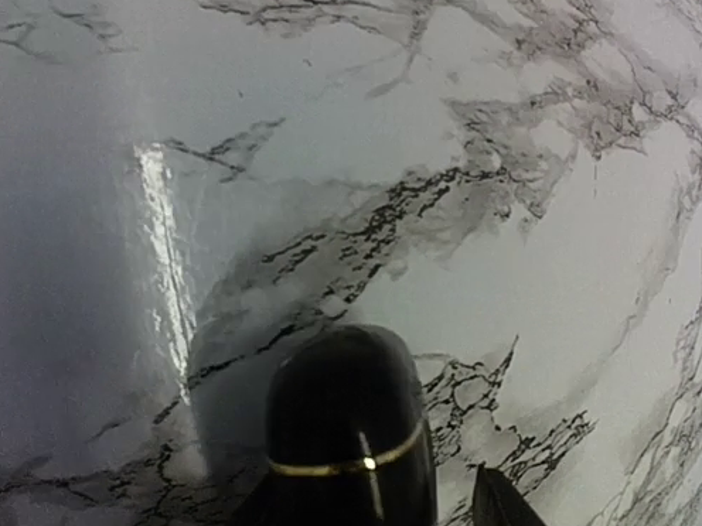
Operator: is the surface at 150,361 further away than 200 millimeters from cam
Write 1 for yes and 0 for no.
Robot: 0
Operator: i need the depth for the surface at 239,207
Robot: around 9.8 centimeters
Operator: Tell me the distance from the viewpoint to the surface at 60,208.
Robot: around 8.1 centimeters
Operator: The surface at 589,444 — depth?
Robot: around 15.2 centimeters
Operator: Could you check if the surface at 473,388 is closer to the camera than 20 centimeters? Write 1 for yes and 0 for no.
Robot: 1
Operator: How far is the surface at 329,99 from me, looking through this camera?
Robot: around 10.9 centimeters
